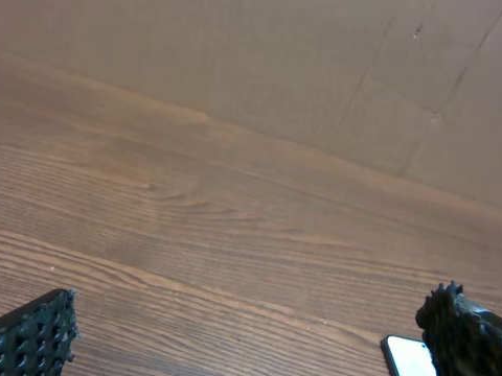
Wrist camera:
Relative to the gripper's fingertips, the phone is positioned 145 mm right, 181 mm down and 128 mm forward.
